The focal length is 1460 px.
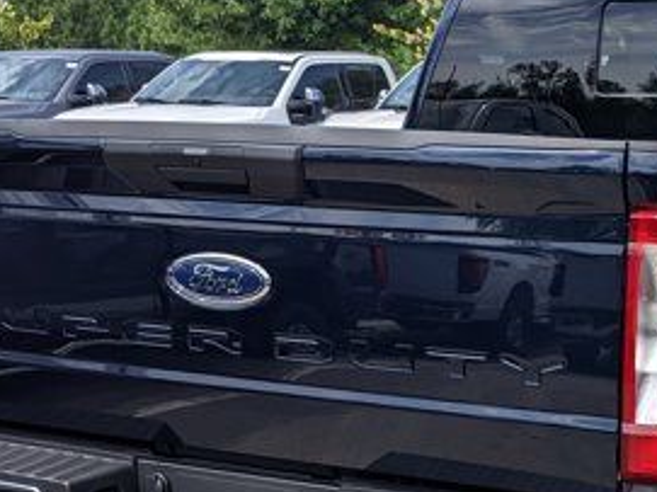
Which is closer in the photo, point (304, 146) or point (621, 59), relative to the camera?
point (304, 146)

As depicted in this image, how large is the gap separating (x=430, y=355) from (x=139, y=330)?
72 cm

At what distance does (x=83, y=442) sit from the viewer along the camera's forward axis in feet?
11.2

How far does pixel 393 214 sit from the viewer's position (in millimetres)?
2895

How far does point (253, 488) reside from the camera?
10.1 feet

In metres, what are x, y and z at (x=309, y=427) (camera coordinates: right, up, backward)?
(-0.04, -0.38, -3.05)

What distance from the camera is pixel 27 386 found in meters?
3.47

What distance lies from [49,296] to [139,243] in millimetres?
303

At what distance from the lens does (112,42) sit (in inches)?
1893

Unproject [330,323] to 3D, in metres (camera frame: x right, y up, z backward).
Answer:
(0.01, -0.16, -2.98)

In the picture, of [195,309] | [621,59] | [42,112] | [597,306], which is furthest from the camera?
[42,112]

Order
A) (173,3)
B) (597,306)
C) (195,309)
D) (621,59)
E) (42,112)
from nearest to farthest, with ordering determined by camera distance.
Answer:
1. (597,306)
2. (195,309)
3. (621,59)
4. (42,112)
5. (173,3)

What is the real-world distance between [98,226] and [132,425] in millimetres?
449

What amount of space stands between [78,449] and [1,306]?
15.0 inches

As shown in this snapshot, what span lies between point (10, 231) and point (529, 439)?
1.33 m

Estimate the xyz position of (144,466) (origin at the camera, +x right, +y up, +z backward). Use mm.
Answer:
(-403, -486, -3243)

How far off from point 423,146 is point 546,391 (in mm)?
536

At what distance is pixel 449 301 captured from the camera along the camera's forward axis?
2838 millimetres

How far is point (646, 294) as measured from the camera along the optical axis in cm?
265

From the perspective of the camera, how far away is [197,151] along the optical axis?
120 inches

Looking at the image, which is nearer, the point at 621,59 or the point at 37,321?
the point at 37,321

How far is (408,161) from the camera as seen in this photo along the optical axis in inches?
112

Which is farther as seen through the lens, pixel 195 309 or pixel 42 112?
pixel 42 112
